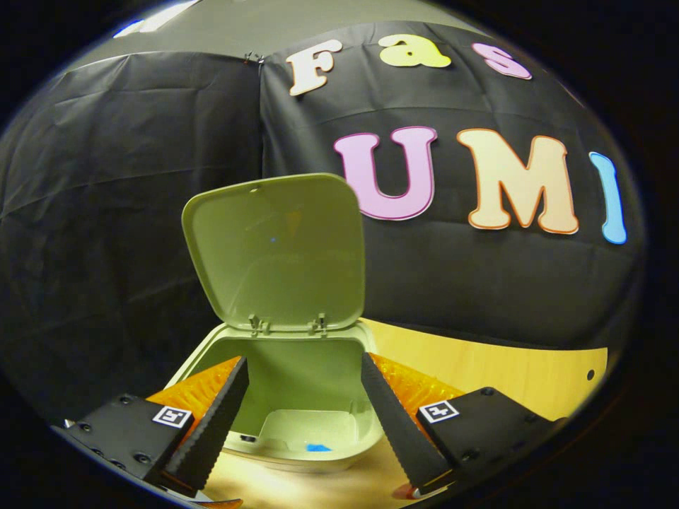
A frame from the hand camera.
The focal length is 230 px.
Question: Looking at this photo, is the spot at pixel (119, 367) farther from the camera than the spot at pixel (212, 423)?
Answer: Yep.

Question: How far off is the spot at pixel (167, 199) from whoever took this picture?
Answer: The camera is separated from the spot at pixel (167, 199) by 66.5 cm.

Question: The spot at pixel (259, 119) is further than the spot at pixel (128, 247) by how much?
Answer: Behind the spot at pixel (128, 247), at a greater camera distance, sits the spot at pixel (259, 119), by 29.9 cm.

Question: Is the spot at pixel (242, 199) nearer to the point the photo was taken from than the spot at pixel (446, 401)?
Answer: Nope.

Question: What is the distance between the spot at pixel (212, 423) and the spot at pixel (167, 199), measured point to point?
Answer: The straight-line distance between the spot at pixel (212, 423) and the spot at pixel (167, 199) is 88.9 cm.

